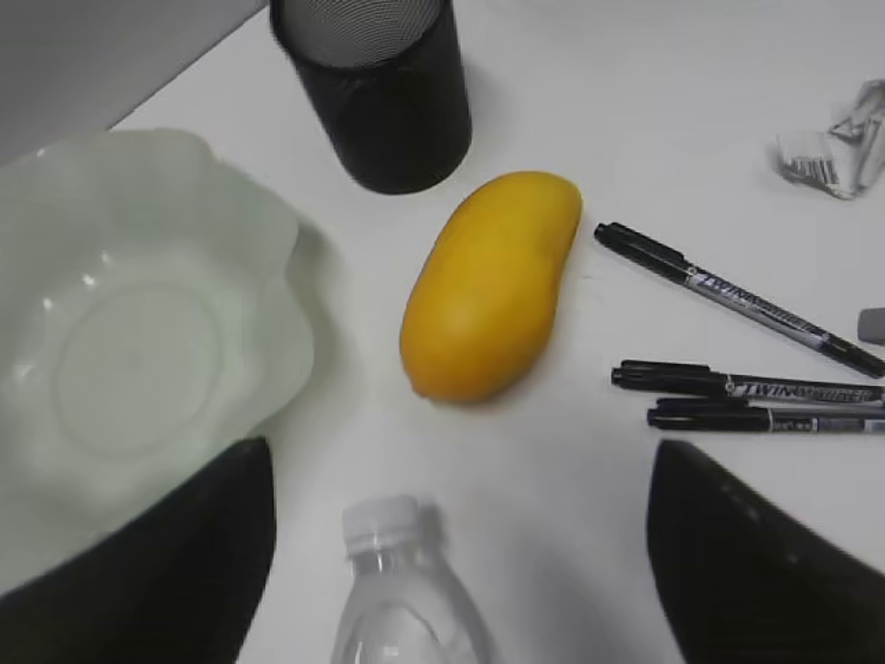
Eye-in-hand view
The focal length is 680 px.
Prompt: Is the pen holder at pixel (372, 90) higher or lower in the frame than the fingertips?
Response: higher

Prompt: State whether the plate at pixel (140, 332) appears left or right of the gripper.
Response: left

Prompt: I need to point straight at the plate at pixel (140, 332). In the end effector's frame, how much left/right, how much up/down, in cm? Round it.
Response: 16 cm left and 7 cm down

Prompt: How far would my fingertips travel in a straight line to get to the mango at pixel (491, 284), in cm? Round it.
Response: 17 cm

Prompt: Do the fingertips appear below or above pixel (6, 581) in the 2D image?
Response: above

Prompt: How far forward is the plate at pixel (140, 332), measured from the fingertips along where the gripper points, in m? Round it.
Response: 0.23 m

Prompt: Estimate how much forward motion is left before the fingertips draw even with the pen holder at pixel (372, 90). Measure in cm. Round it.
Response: 21 cm

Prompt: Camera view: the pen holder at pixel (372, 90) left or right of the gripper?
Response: left

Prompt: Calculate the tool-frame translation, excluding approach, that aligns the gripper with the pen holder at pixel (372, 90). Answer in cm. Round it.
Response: 3 cm left and 6 cm up

